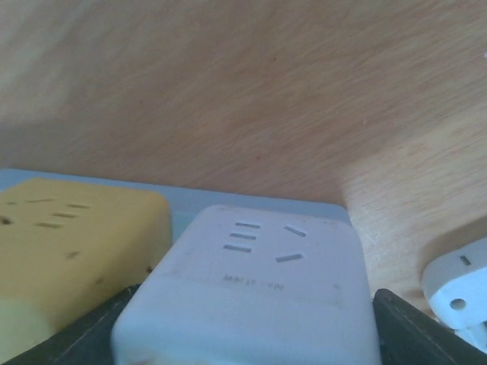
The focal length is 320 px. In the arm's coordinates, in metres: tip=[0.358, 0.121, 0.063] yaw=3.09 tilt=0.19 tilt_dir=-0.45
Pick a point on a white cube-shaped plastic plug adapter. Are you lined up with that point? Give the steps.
White cube-shaped plastic plug adapter: pixel (252, 280)
Where the gripper would land: (281, 223)
Gap right in the image ≈ 0.001 m
Gap up in the image ≈ 0.018 m (measured in the arm's xy plane; from this camera angle, the point appears below the landing spot)
Image right, in the arm's axes = (cos(yaw), sin(yaw)) = (cos(3.09), sin(3.09)) = (-0.999, 0.052)
Image up, in the arm's axes = (-sin(yaw), cos(yaw)) = (-0.052, -0.999)
Move = gap right × image right + gap up × image up = 0.001 × (-0.999, 0.052) + 0.018 × (-0.052, -0.999) = (-0.002, -0.018) m
Target = tip + move = (0.358, 0.121) + (-0.002, -0.018) = (0.356, 0.103) m
Length of the move = √((-0.002)² + (-0.018)²) = 0.018 m
Lined up (within 0.02 m)? 0.018 < 0.02, so yes
